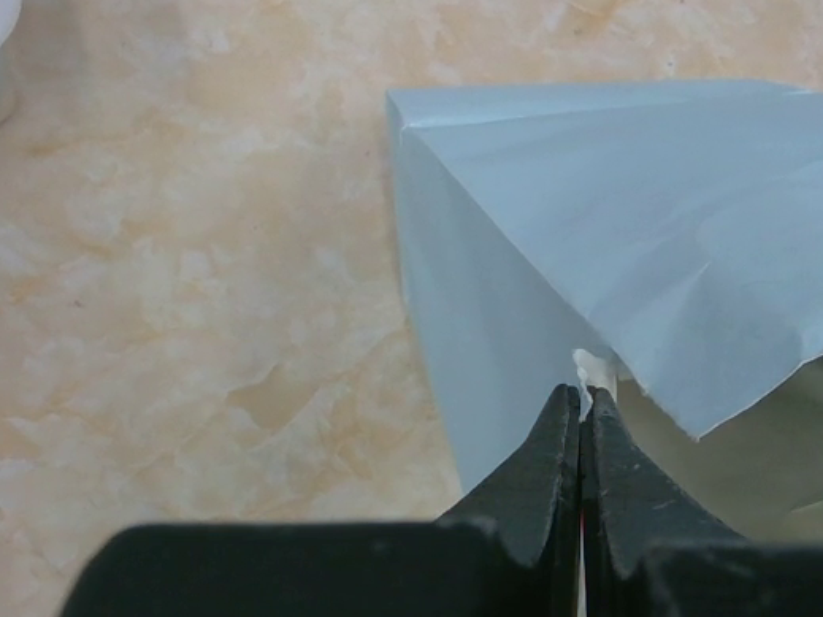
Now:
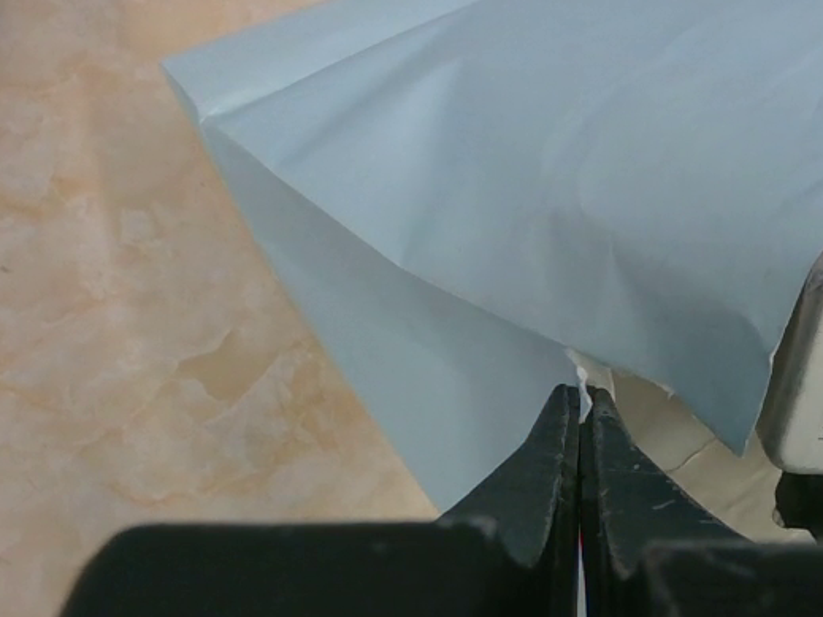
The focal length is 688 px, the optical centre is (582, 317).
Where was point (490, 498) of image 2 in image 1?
on the gripper
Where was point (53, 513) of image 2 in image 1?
[108, 531]
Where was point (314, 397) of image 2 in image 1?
[351, 428]
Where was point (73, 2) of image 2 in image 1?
[148, 63]
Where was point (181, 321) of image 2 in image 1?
[232, 354]
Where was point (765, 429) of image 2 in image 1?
moved
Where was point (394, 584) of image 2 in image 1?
on the gripper
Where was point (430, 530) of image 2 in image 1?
on the gripper
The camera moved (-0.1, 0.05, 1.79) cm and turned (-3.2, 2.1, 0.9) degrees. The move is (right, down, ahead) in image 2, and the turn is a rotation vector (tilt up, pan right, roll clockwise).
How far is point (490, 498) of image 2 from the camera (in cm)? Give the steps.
In image 1: it moves with the camera, so can't triangulate
Estimated depth ≈ 8.7 cm
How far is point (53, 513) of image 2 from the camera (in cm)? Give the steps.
In image 1: (108, 531)
Lens distortion: too large to triangulate
Estimated depth ≈ 28.9 cm
